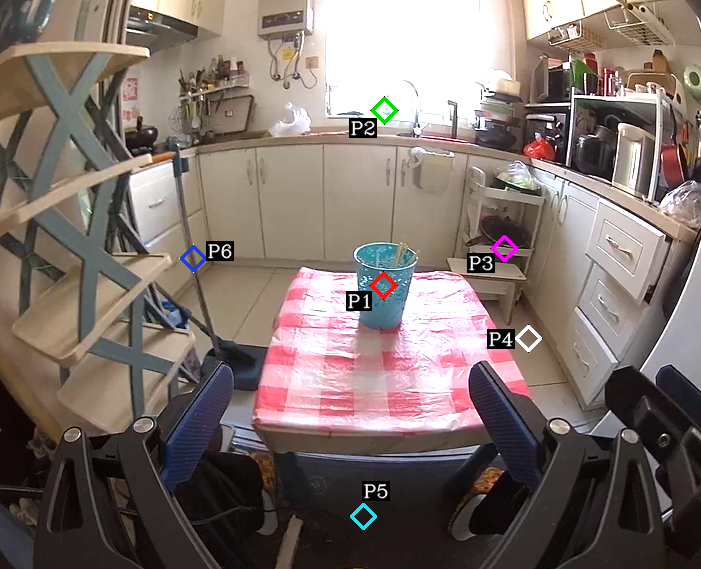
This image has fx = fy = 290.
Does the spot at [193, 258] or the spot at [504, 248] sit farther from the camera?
spot at [504, 248]
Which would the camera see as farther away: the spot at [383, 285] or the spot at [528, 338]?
spot at [528, 338]
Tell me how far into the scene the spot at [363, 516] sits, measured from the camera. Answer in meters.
0.60
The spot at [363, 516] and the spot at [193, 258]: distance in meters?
0.83
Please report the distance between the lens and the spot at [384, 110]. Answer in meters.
1.72
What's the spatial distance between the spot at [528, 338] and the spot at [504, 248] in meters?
0.45
